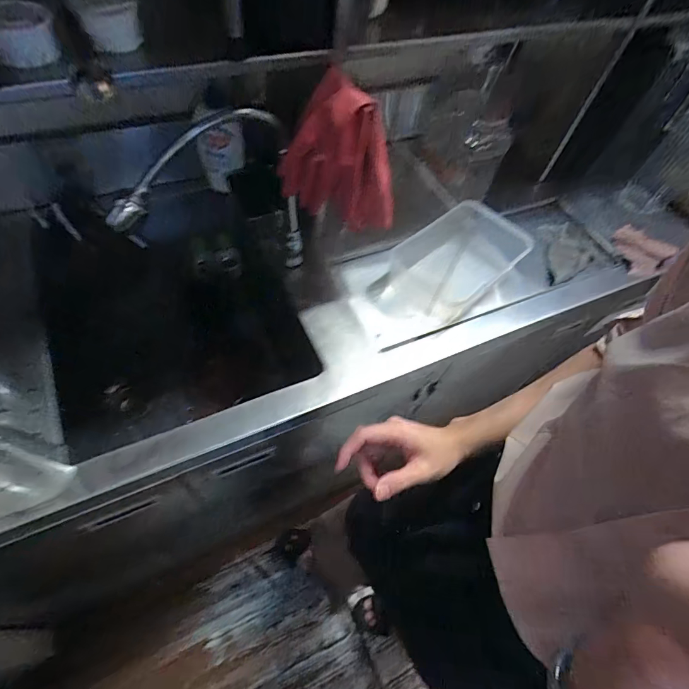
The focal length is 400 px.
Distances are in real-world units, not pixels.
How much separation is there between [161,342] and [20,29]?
2.012 feet

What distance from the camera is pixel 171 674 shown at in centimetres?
103.1

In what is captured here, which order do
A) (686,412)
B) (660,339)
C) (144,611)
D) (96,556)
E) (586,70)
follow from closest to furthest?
(686,412), (660,339), (586,70), (96,556), (144,611)

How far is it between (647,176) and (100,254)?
1.22 m

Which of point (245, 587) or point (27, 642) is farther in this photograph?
point (245, 587)

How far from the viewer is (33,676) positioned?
0.92 metres

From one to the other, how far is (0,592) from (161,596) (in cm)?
37.9

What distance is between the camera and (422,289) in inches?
31.51

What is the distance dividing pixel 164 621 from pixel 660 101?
6.095 feet

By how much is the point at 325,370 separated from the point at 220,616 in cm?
94.3

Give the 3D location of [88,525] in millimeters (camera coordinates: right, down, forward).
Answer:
(-376, 265, 567)

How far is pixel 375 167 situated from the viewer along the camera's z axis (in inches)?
21.79

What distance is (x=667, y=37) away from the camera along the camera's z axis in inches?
33.23

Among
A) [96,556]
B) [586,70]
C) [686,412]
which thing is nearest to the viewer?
[686,412]

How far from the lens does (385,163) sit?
1.796 feet

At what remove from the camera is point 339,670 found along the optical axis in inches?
42.28

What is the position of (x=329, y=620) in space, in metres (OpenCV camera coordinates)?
(-0.044, 0.803, 1.138)

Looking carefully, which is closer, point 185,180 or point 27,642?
point 185,180

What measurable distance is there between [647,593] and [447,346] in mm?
508

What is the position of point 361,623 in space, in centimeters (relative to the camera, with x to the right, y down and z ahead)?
(4.7, 80.5, 113.1)

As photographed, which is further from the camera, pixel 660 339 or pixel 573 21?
pixel 573 21

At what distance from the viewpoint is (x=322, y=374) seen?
64.2 centimetres

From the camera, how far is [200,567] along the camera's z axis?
1.15 meters
